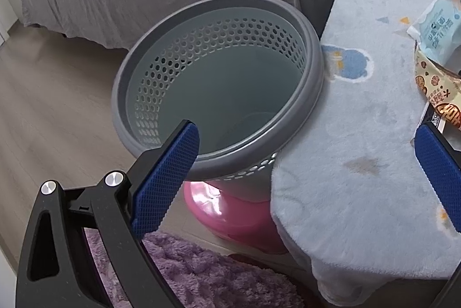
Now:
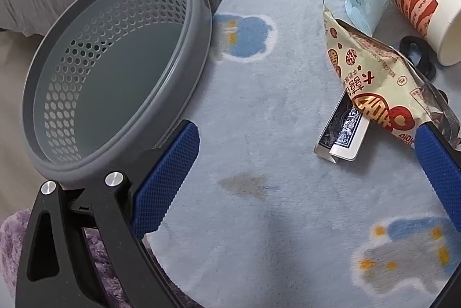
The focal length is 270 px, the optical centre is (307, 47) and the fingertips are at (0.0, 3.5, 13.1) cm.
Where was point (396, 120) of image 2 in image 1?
out of view
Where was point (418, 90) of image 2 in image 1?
out of view
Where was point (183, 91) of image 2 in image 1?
[311, 101]
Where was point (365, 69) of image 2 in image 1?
[445, 88]
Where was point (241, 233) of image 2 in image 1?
[362, 198]
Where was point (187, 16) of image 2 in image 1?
[308, 45]
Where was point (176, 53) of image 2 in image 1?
[307, 72]
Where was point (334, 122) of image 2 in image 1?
[424, 121]
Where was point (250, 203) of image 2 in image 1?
[368, 177]
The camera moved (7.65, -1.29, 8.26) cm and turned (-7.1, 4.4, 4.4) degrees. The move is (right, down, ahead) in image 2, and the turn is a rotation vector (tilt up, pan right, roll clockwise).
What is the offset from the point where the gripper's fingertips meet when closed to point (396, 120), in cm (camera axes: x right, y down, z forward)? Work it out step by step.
Same point in image 1: out of view, so can't triangulate
Estimated depth ≈ 13.6 cm
Right of the camera ≈ 4.8 cm
Down from the camera ≈ 3.9 cm
From the fingertips = (right, down, depth) − fingertips = (4.8, 3.9, 13.6) − (0.0, 3.5, 13.1) = (4.8, 0.4, 0.5) cm
Between the fingers? maybe
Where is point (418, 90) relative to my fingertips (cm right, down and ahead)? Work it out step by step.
Same point in image 1: out of view, so can't triangulate
Estimated depth ≈ 13.6 cm
Right of the camera ≈ 6.0 cm
Down from the camera ≈ 2.3 cm
From the fingertips = (right, down, depth) − fingertips = (6.0, 2.3, 13.6) − (0.0, 3.5, 13.1) = (6.0, -1.2, 0.5) cm
Between the fingers? no
